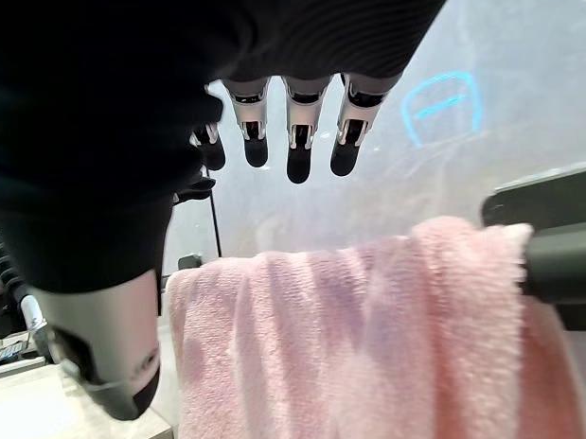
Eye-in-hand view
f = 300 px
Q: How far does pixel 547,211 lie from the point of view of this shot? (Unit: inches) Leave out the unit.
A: 4.6
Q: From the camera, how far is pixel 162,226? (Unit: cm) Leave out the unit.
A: 6.3
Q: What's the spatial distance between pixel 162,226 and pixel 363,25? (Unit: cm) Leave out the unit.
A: 6.5
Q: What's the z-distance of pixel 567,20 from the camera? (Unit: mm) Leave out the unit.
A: 138
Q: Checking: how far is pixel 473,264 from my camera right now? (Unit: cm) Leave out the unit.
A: 10.3
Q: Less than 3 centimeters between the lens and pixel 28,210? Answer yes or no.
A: no
